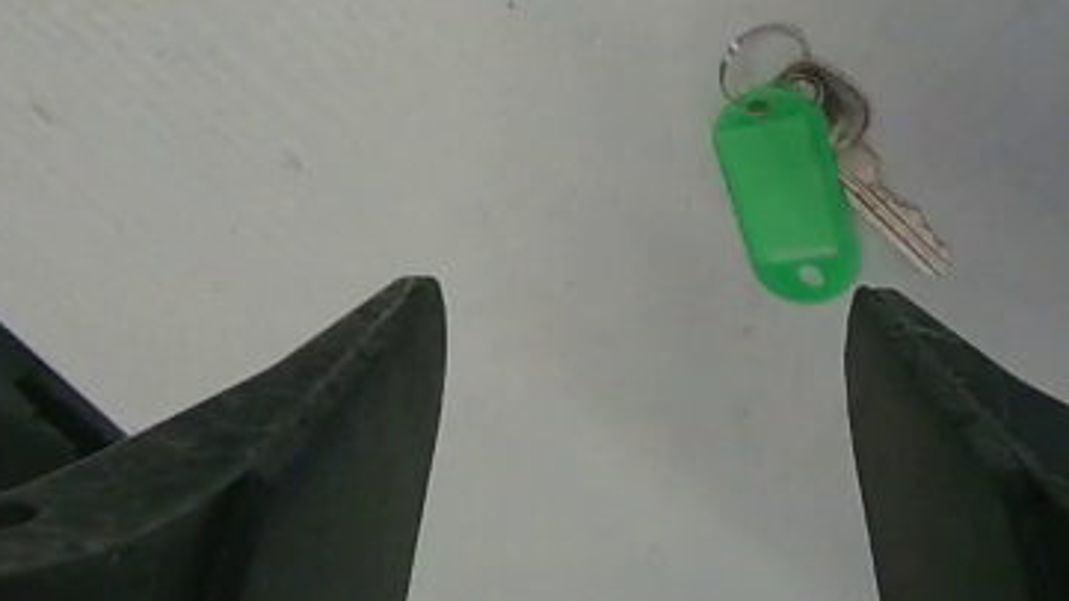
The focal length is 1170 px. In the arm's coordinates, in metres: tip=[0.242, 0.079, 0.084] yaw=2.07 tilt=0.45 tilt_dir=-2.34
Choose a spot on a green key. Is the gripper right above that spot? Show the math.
Green key: pixel (768, 134)
Where the gripper would land: (709, 74)
Offset right in the picture ~ 0.013 m
Offset up in the picture ~ -0.010 m
Picture right, in the arm's axes = (cos(yaw), sin(yaw)) = (cos(2.07), sin(2.07)) = (-0.479, 0.878)
Picture up, in the arm's axes = (-sin(yaw), cos(yaw)) = (-0.878, -0.479)
Move = offset right * picture right + offset up * picture up = 0.013 * (-0.479, 0.878) + (-0.010) * (-0.878, -0.479) = (0.003, 0.016) m
Target = tip + move = (0.242, 0.079) + (0.003, 0.016) = (0.245, 0.095) m
Distance to move = sqrt(0.003**2 + 0.016**2) = 0.016 m
Lined up (within 0.02 m)? 0.016 < 0.02, so yes
